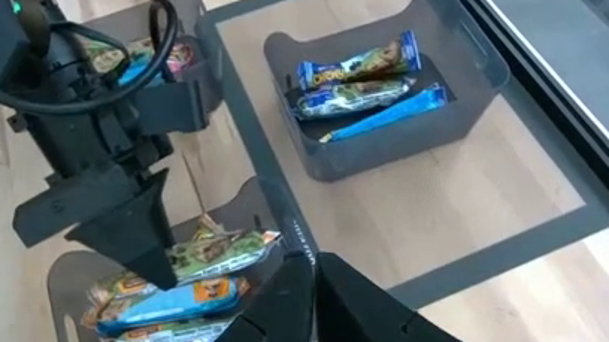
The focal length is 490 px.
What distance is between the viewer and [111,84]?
313 mm

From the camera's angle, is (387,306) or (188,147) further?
(188,147)

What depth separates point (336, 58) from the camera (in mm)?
515

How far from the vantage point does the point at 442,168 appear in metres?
0.49

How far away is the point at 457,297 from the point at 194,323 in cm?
22.2

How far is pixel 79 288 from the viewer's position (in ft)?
1.25

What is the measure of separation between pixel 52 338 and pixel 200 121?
0.831 feet

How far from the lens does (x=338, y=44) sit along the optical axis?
20.03 inches

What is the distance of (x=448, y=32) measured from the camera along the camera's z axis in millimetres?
509

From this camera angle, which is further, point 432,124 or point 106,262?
point 432,124

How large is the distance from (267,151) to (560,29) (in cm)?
160.3

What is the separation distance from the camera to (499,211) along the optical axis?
0.46 meters

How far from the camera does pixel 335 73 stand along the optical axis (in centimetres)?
51.0

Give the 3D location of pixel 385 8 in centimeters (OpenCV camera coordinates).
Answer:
(9.6, -19.4, 59.7)

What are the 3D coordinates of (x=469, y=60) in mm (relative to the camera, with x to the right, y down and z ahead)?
(160, -107, 490)

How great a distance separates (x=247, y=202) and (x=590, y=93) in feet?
4.95

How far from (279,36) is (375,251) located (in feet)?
0.73

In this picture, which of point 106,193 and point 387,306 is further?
point 106,193

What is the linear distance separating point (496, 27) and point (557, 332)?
0.33 metres

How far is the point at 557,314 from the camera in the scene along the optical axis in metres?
0.41

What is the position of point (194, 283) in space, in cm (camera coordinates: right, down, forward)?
(-8.9, 9.1, 38.8)

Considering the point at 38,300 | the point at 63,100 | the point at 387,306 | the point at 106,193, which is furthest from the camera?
the point at 38,300

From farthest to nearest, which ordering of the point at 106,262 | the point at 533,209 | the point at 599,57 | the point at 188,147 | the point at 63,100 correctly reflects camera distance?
the point at 599,57 > the point at 188,147 > the point at 533,209 > the point at 106,262 > the point at 63,100
